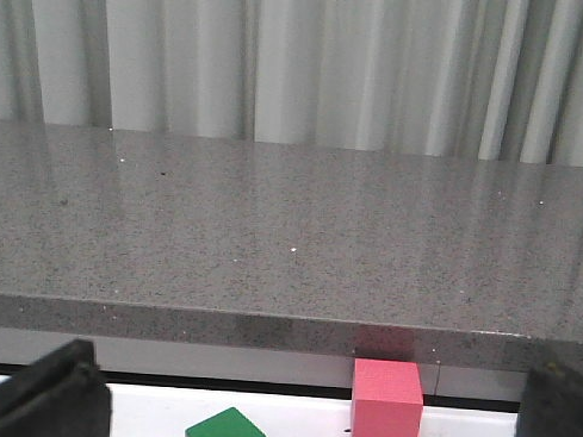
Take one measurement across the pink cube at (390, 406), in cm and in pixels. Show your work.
Physical span ≈ 6.1 cm
Edges: (351, 404), (421, 409)
Span in the image = √((421 - 351)² + (409 - 404)²) = 70 px
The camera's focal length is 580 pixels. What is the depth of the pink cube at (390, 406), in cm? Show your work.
Depth = focal length × physical span / span in the image = 580 × 6.1 / 70 = 50.5 cm
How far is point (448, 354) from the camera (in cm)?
56.7
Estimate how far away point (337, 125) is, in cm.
113.4
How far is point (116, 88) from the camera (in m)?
1.10
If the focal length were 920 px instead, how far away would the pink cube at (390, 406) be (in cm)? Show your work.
Depth = focal length × physical span / span in the image = 920 × 6.1 / 70 = 80.2 cm
